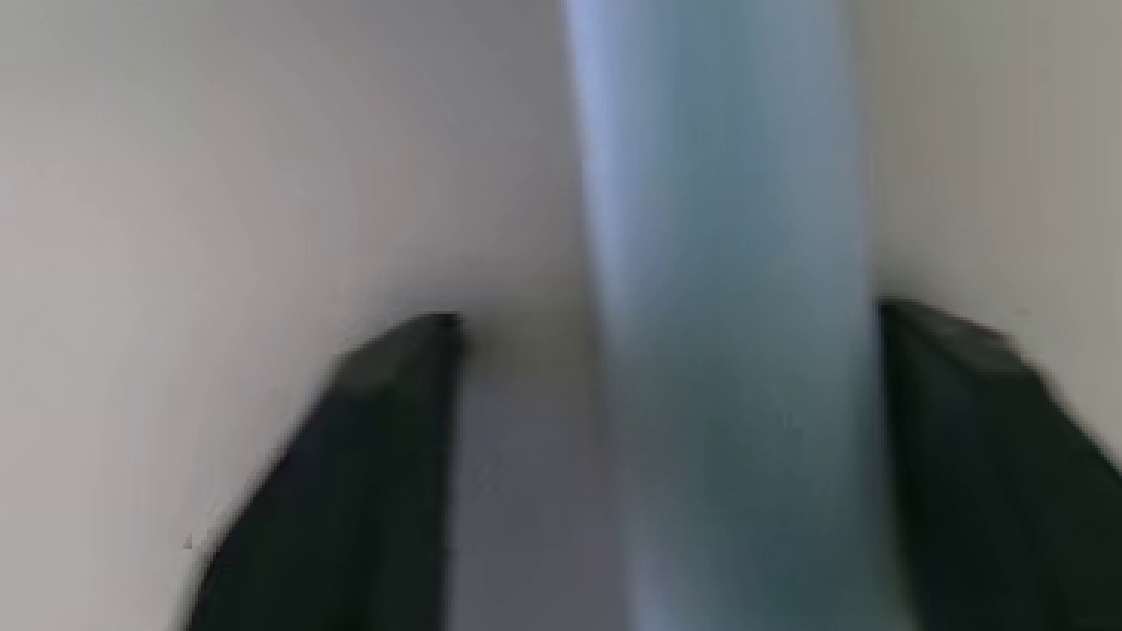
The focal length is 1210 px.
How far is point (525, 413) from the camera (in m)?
0.125
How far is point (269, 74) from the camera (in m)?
0.122
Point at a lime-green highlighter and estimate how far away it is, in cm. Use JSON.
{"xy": [733, 306], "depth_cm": 11.3}
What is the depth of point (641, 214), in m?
0.115
